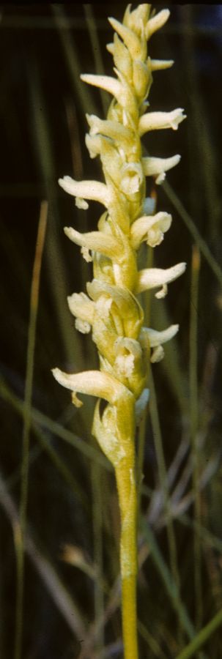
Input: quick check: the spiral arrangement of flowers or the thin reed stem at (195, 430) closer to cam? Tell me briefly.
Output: Going with the spiral arrangement of flowers.
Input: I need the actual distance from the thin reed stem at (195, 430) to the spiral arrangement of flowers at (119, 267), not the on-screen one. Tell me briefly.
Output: Approximately 6.5 centimetres.
